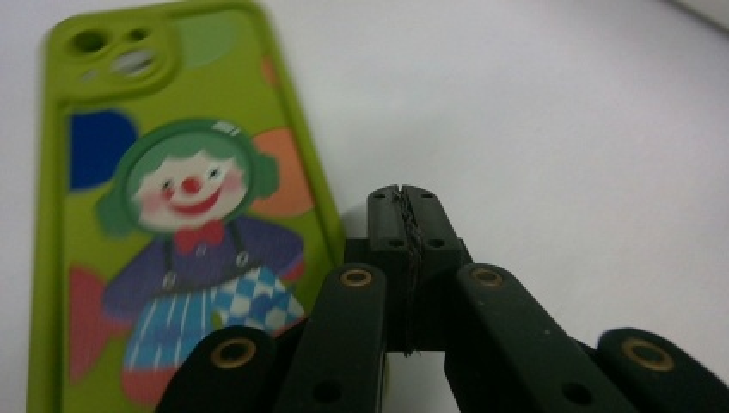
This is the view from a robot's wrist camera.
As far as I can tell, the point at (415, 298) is 3 inches from the camera.
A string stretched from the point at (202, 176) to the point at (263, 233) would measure 1 inch.
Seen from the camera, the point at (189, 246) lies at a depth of 4 inches.
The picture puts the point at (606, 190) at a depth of 5 inches.
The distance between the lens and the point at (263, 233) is 4 inches.
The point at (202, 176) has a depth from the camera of 4 inches.
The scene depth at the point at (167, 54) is 5 inches.
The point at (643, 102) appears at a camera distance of 6 inches.
